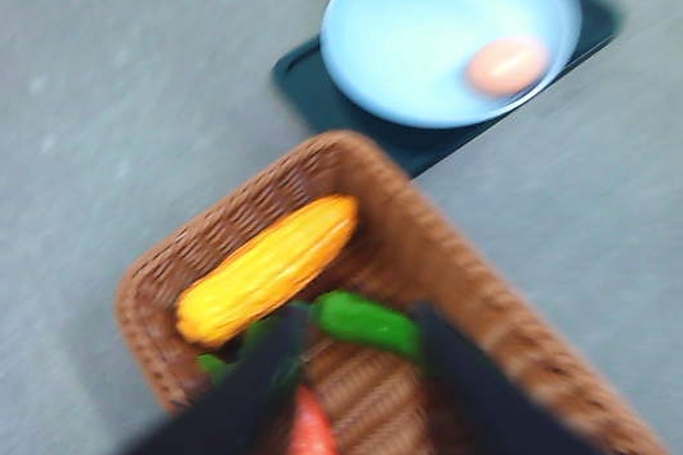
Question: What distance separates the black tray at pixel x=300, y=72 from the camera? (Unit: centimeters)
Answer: Estimated at 51.8 cm.

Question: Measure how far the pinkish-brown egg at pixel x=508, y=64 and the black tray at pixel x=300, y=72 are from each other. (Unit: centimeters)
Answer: I get 17.9 cm.

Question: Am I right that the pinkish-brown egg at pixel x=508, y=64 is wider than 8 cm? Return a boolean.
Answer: False

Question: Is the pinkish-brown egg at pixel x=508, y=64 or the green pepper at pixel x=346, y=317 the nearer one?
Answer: Closer: the green pepper

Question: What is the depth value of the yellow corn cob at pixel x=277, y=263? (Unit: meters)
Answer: About 0.378 m.

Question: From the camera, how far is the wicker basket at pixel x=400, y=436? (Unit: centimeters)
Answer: Estimated at 36.4 cm.

